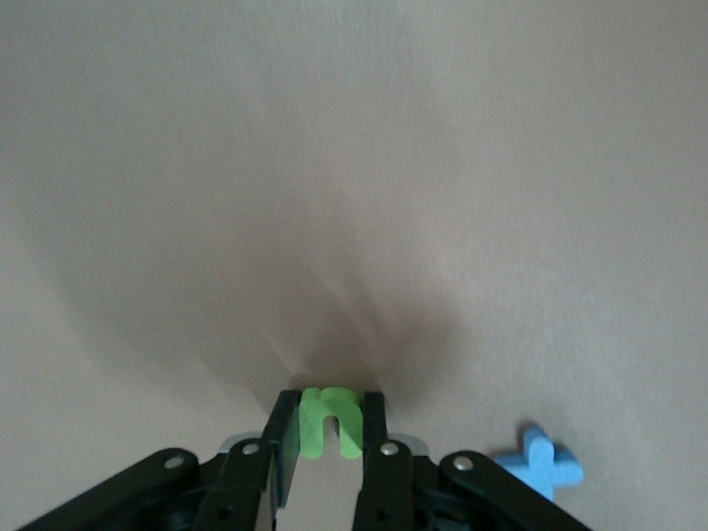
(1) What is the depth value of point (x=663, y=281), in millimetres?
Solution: 137
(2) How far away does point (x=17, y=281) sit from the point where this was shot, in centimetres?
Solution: 16
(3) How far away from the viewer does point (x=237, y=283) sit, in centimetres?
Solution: 15
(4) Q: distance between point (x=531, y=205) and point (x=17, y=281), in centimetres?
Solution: 18
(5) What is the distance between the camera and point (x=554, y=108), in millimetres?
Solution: 130
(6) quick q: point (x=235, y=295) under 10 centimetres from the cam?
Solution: No
